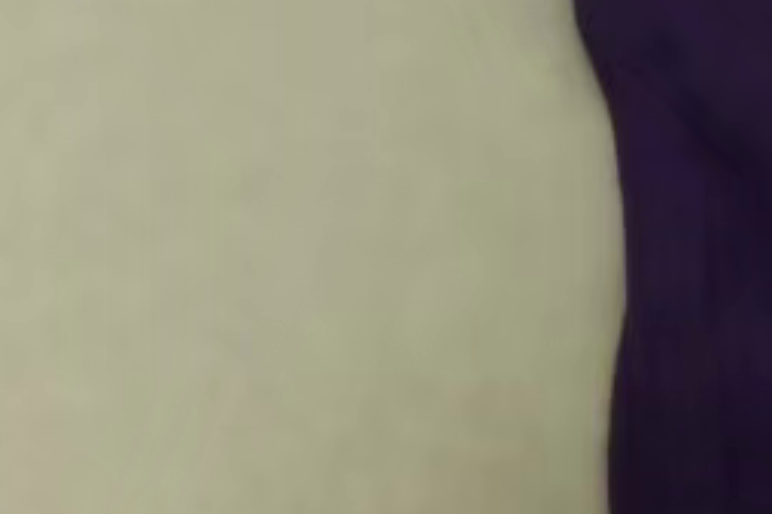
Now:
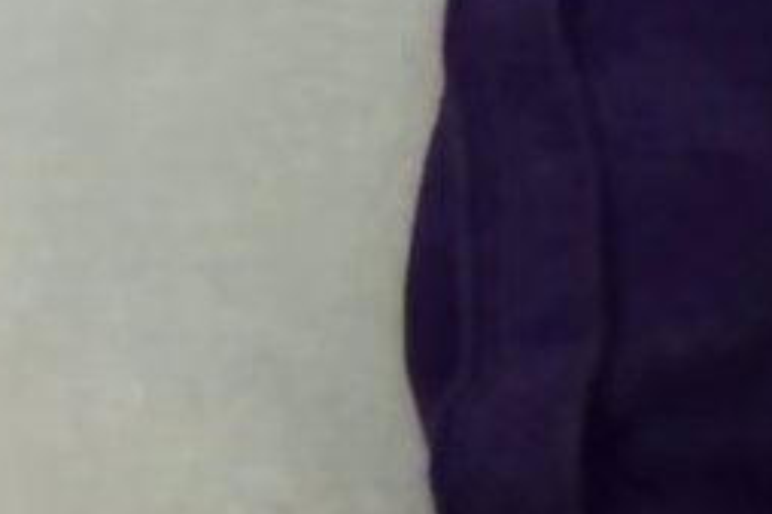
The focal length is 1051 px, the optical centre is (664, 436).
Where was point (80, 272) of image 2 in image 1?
[384, 412]
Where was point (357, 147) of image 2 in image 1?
[565, 348]
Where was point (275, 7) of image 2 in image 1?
[507, 247]
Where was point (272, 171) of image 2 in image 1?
[511, 359]
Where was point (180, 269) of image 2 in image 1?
[454, 416]
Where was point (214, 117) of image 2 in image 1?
[471, 319]
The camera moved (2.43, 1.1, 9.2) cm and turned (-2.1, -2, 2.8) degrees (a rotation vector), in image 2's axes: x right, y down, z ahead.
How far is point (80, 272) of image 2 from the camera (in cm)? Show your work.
Match in image 1: (384, 412)
Lens distortion: too large to triangulate
Depth by eye: about 11.8 cm
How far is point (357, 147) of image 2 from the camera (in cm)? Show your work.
Match in image 1: (565, 348)
Lens distortion: too large to triangulate
Depth by eye: about 12.4 cm
